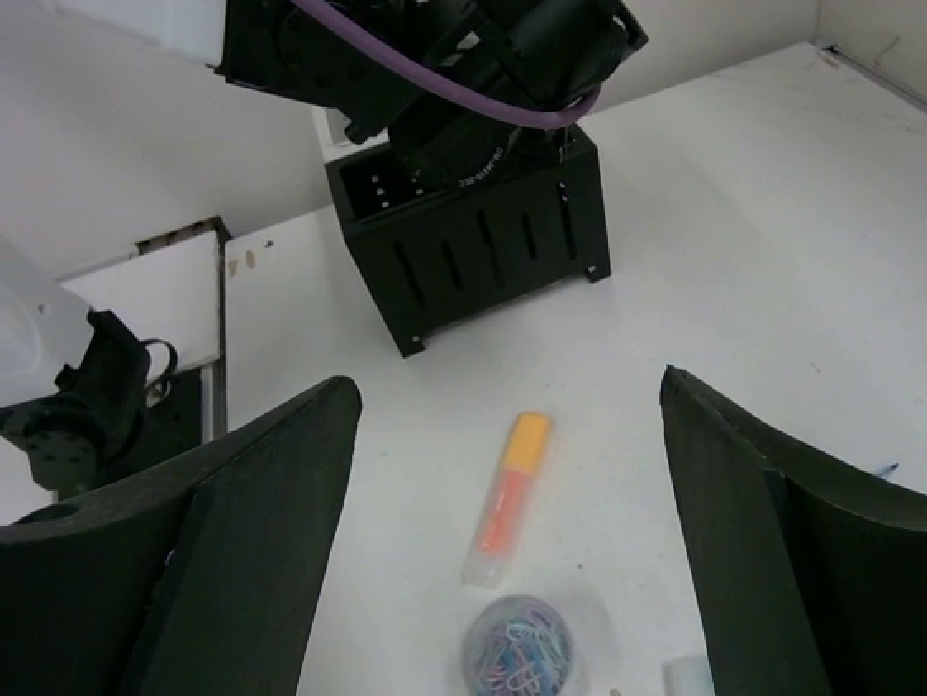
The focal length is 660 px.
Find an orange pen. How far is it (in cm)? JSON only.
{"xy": [489, 554], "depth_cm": 39.8}
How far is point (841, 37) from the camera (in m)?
0.759
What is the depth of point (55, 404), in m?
0.377
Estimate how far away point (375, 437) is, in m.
0.482
